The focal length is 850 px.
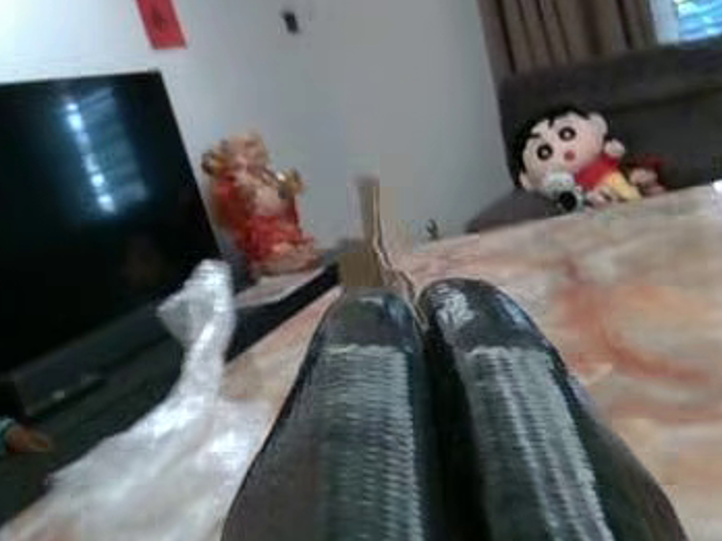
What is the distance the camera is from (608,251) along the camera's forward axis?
89.0cm

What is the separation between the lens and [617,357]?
58.7 centimetres

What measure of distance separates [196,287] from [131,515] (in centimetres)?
19.3

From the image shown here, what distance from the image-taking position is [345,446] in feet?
0.203

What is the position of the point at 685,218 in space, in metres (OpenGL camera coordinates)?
(0.361, 0.057, -0.941)

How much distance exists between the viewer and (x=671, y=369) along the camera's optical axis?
1.772 feet

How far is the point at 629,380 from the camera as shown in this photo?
545 millimetres

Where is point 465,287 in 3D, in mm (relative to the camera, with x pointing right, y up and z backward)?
(11, -2, -92)

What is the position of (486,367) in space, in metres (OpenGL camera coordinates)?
(0.010, -0.008, -0.070)

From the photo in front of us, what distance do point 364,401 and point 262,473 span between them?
0.010 meters

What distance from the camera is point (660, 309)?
65.9cm

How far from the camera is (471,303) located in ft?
0.280

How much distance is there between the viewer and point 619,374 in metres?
0.557

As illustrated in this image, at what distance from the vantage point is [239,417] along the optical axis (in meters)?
0.571
